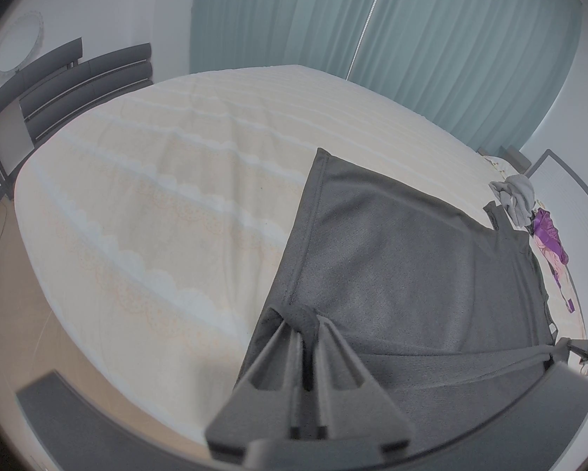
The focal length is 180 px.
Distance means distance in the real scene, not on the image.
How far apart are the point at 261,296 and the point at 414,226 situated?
0.173m

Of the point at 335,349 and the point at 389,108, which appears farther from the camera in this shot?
the point at 389,108

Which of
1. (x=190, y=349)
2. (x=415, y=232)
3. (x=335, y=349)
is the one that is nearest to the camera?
(x=335, y=349)

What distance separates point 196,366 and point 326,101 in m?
0.544

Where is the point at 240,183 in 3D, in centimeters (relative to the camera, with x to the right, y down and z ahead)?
(-5.1, -4.9, 16.8)

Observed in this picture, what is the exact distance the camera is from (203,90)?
310 mm

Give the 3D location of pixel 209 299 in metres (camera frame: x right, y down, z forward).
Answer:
(-0.054, 0.041, 0.108)

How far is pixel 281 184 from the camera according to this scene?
0.586 ft

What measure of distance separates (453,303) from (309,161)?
0.220m

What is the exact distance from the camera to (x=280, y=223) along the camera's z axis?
5.99 inches

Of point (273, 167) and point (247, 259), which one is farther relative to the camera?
point (273, 167)

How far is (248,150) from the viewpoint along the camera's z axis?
0.200 m

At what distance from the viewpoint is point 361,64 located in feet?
3.228

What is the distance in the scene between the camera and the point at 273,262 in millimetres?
131

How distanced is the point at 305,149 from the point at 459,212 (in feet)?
0.811

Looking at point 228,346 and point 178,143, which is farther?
point 178,143

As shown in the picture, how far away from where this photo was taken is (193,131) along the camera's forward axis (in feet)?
0.668

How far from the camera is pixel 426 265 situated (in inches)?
5.87

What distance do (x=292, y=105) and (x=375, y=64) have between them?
132.7 cm

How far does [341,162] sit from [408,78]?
1.513m

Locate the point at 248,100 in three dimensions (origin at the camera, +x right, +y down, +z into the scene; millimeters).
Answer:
(-95, -263, 300)

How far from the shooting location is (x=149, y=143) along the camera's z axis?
0.576 ft

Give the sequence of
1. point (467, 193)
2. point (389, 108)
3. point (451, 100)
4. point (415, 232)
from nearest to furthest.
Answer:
point (415, 232), point (467, 193), point (389, 108), point (451, 100)
